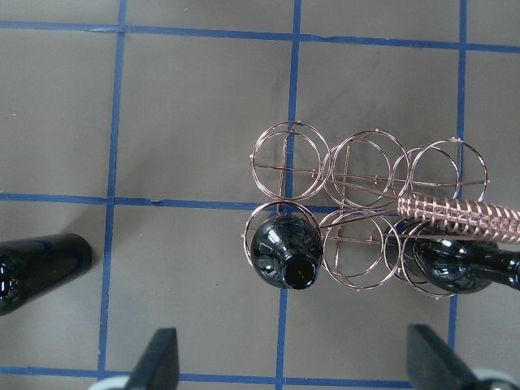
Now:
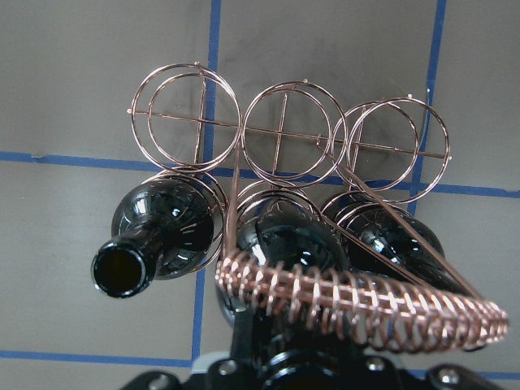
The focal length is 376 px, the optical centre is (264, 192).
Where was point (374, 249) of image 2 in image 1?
[443, 247]
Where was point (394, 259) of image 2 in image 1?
[461, 250]
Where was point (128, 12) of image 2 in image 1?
[229, 92]
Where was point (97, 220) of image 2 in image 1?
[199, 251]
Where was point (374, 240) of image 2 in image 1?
[442, 241]
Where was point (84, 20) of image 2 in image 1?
[196, 99]
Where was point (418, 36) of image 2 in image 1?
[446, 99]
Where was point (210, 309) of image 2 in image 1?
[291, 328]
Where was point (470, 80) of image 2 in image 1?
[491, 130]
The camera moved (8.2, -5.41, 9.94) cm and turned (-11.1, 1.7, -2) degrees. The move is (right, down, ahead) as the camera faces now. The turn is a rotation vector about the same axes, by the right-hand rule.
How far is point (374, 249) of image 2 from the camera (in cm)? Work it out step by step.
Match in image 1: (443, 247)
Lens distortion: small
Without the rotation = (443, 247) rotated by (11.1, -1.7, 2) degrees = (427, 179)
Disparity in y = 179 - 249 = -70 px
Pixels from centre = 179 - 192 = -13 px
Depth = (focal length * move down - pixels from centre * move ahead) / disparity = (376 * (-5.41) - (-13) * 9.94) / (-70) = (-2034.16 - (-129.22)) / (-70) = -1904.94 / (-70) = 27.2 cm
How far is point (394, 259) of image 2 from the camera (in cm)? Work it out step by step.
Match in image 1: (461, 250)
Lens distortion: small
Without the rotation = (461, 250) rotated by (11.1, -1.7, 2) degrees = (444, 183)
Disparity in y = 183 - 259 = -76 px
Pixels from centre = 183 - 192 = -9 px
Depth = (focal length * move down - pixels from centre * move ahead) / disparity = (376 * (-5.41) - (-9) * 9.94) / (-76) = (-2034.16 - (-89.46)) / (-76) = -1944.7 / (-76) = 25.6 cm
